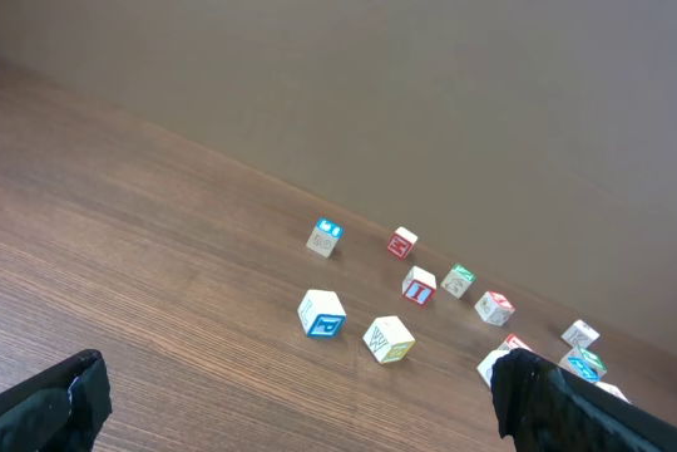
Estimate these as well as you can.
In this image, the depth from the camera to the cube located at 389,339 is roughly 37 cm.
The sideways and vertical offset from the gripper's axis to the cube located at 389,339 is 7 cm to the right and 18 cm down.
